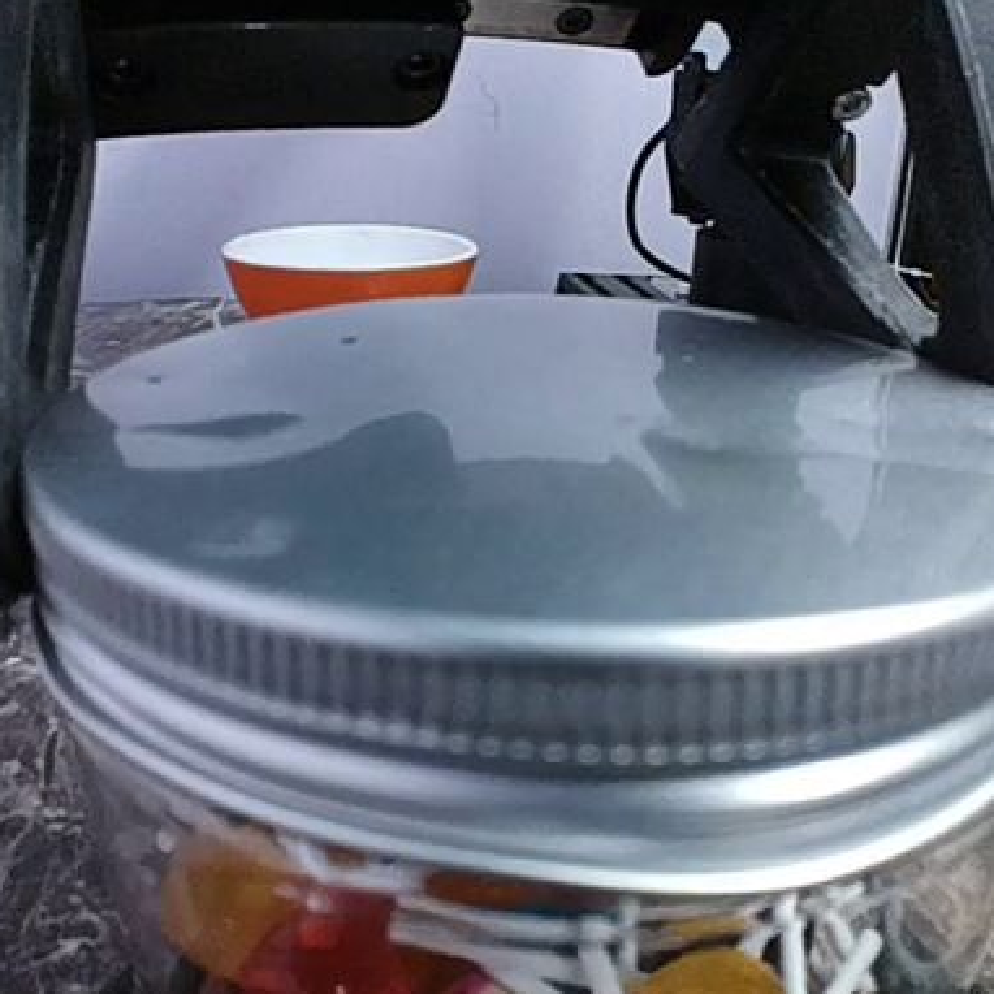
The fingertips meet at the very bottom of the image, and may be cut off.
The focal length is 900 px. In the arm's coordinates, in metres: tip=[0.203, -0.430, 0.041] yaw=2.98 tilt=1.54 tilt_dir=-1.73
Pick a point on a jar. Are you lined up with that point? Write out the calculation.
Jar: pixel (563, 680)
Spot straight below the gripper: (535, 990)
Error right in the image ~ -0.004 m
Error up in the image ~ -0.027 m (measured parallel to the ground, though from here the point appears above the landing spot)
Image right, in the arm's axes = (cos(yaw), sin(yaw)) = (cos(2.98), sin(2.98)) = (-0.987, 0.161)
Image up, in the arm's axes = (-sin(yaw), cos(yaw)) = (-0.161, -0.987)
Move = error right * image right + error up * image up = -0.004 * (-0.987, 0.161) + (-0.027) * (-0.161, -0.987) = (0.008, 0.026) m
Goal = tip + move = (0.203, -0.430) + (0.008, 0.026) = (0.211, -0.404) m
Distance to move = sqrt(0.008**2 + 0.026**2) = 0.027 m
Lined up (within 0.02 m)? 0.027 >= 0.02, so no
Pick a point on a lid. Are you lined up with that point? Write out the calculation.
Lid: pixel (555, 589)
Spot straight below the gripper: (535, 990)
Error right in the image ~ -0.004 m
Error up in the image ~ -0.023 m (measured parallel to the ground, though from here the point appears above the landing spot)
Image right, in the arm's axes = (cos(yaw), sin(yaw)) = (cos(2.98), sin(2.98)) = (-0.987, 0.161)
Image up, in the arm's axes = (-sin(yaw), cos(yaw)) = (-0.161, -0.987)
Move = error right * image right + error up * image up = -0.004 * (-0.987, 0.161) + (-0.023) * (-0.161, -0.987) = (0.008, 0.022) m
Goal = tip + move = (0.203, -0.430) + (0.008, 0.022) = (0.211, -0.408) m
Distance to move = sqrt(0.008**2 + 0.022**2) = 0.023 m
Lined up (within 0.02 m)? 0.023 >= 0.02, so no
